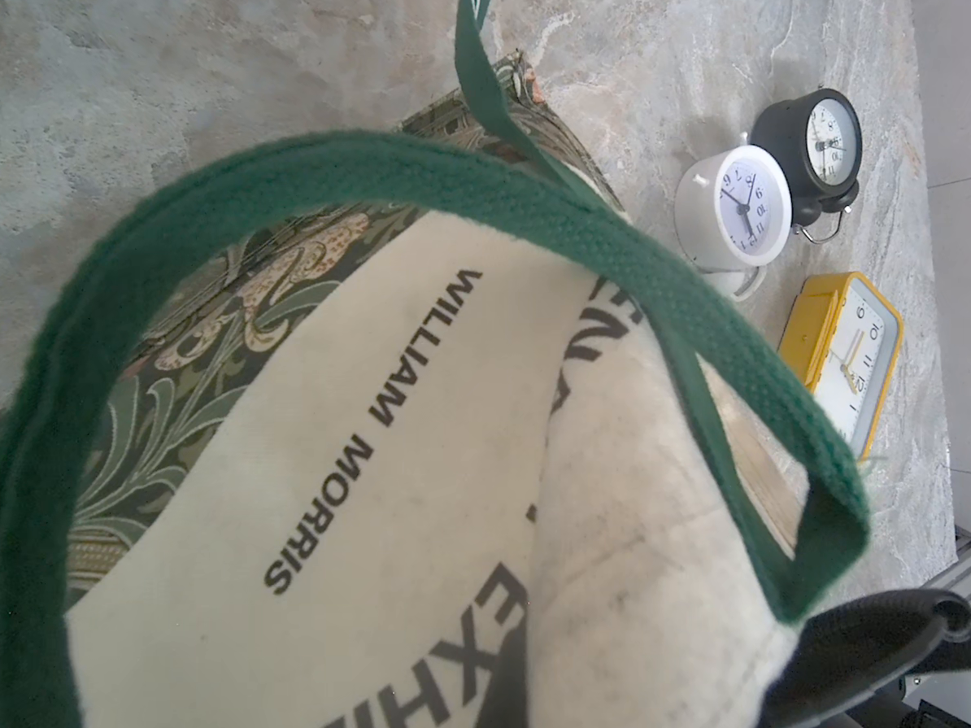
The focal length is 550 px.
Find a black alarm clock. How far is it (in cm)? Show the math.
Position in the image: (807, 130)
Opposite edges: (789, 100), (845, 209)
Size in pixels = √((845 − 789)² + (209 − 100)²) = 123 px
Physical size ≈ 10.1 cm
Distance = focal length × physical size / size in pixels = 550 × 10.1 / 123 = 45.2 cm
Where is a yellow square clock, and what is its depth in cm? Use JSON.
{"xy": [839, 343], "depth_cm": 49.2}
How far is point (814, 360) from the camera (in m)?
0.471
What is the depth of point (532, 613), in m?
0.081
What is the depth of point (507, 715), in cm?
6.6
